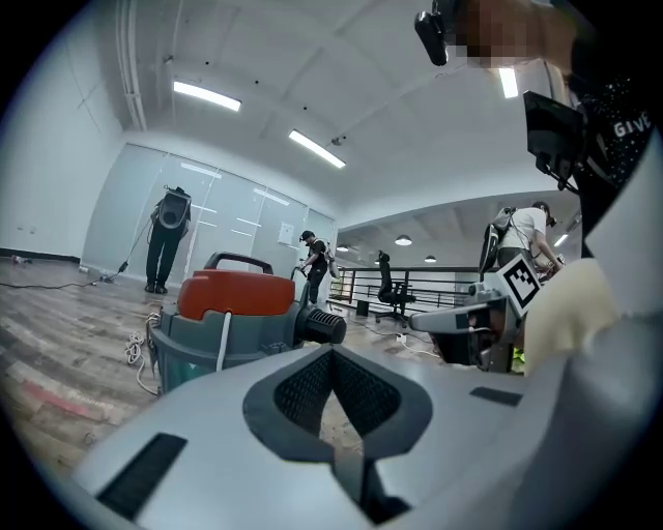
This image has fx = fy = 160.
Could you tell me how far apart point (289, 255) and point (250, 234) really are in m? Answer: 1.02
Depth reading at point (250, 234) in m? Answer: 3.08
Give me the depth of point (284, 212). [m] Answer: 3.57
